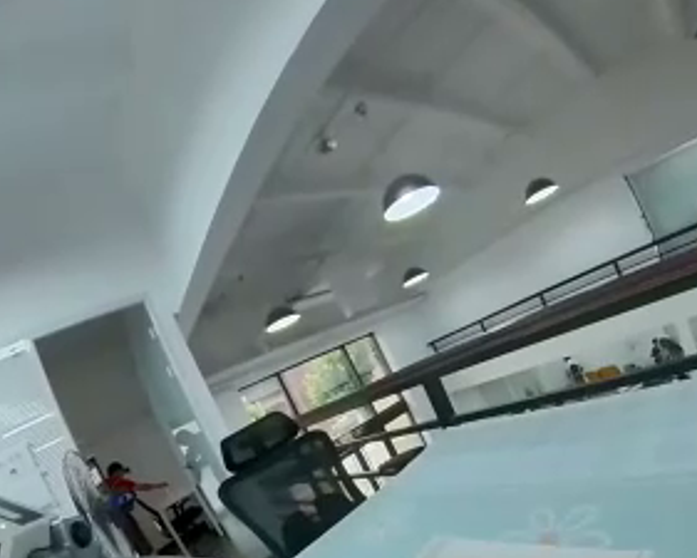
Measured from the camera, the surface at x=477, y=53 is 3.87 meters away.
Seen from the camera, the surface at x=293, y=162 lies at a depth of 4.29 meters.
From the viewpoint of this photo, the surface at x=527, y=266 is 6.24 meters away.
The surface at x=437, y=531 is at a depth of 0.50 meters.
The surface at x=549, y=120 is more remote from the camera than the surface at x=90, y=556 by 5.34 meters.
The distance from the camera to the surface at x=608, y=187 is 5.35 meters.
